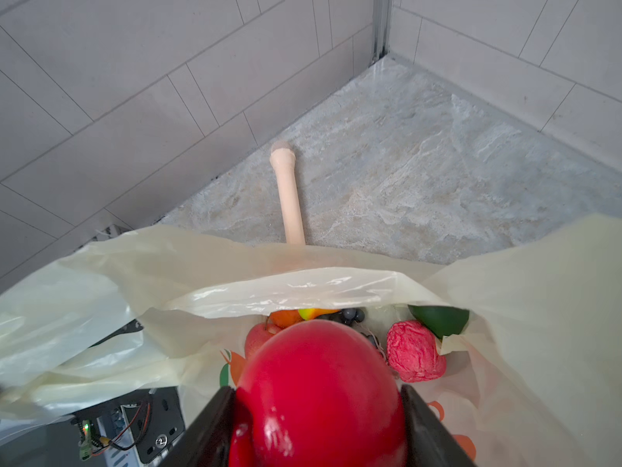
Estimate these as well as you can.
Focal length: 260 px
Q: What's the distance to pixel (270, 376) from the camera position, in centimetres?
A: 7
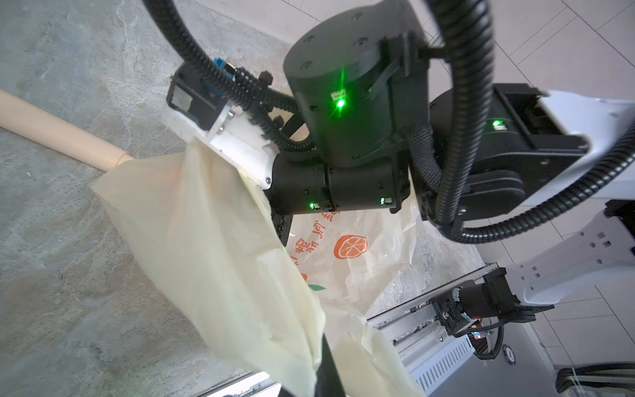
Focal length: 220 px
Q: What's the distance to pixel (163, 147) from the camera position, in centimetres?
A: 31
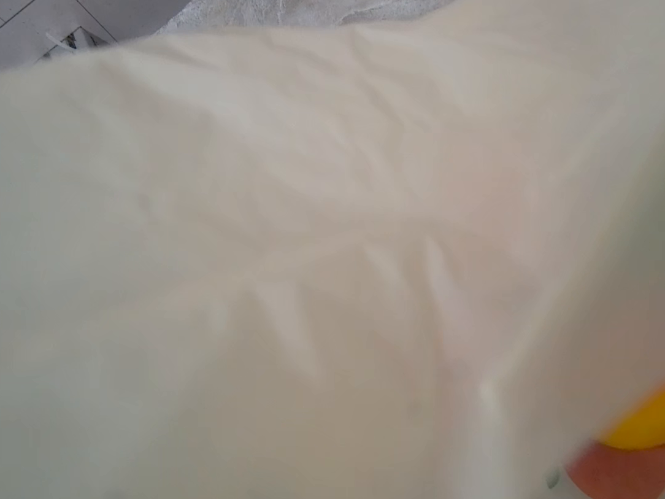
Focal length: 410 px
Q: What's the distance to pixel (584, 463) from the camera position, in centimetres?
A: 20
